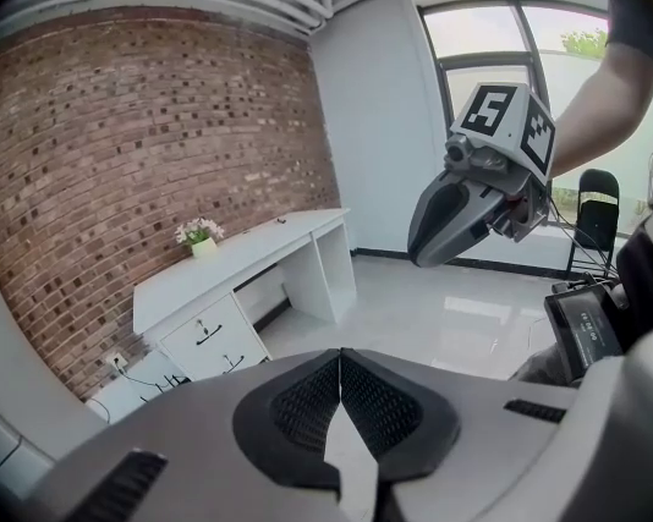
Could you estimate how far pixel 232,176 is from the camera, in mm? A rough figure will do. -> That's 1158 millimetres.
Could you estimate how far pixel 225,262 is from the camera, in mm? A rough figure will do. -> That's 764 millimetres.
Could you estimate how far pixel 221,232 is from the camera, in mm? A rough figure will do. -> That's 999 millimetres.
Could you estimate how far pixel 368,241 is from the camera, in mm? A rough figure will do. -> That's 2135 millimetres.
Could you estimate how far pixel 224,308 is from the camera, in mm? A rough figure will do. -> That's 676 millimetres.
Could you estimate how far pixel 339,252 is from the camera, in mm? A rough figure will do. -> That's 1385 millimetres.
